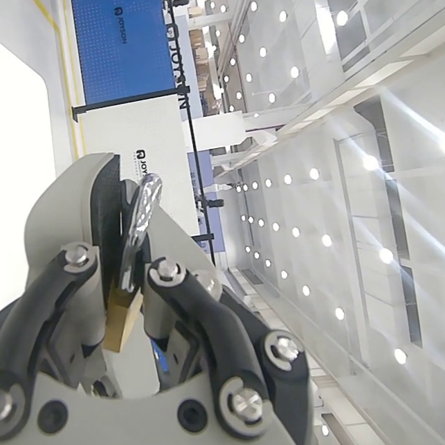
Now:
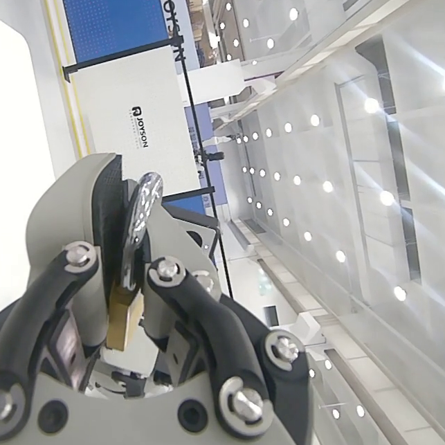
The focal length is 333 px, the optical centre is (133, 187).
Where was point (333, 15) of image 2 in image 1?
[332, 75]
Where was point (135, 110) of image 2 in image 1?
[140, 153]
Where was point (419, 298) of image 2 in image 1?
[420, 362]
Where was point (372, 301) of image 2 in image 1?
[371, 363]
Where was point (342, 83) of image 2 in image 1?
[341, 139]
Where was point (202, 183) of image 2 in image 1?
[201, 229]
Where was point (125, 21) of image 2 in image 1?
[135, 69]
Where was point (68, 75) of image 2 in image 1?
[76, 116]
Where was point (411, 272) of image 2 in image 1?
[411, 333]
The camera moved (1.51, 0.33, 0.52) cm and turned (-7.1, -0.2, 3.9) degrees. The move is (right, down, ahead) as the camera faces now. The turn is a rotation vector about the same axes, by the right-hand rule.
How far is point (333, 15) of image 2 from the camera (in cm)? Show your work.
Same point in image 1: (332, 75)
Lens distortion: too large to triangulate
Depth by eye ≈ 605.4 cm
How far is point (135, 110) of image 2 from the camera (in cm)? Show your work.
Same point in image 1: (140, 153)
Lens distortion: small
Without the rotation = (140, 153) rotated by (7.1, 0.2, -3.9) degrees = (138, 110)
Disparity in x = 138 − 135 = 3 px, too small to triangulate
Depth by eye ≈ 314.6 cm
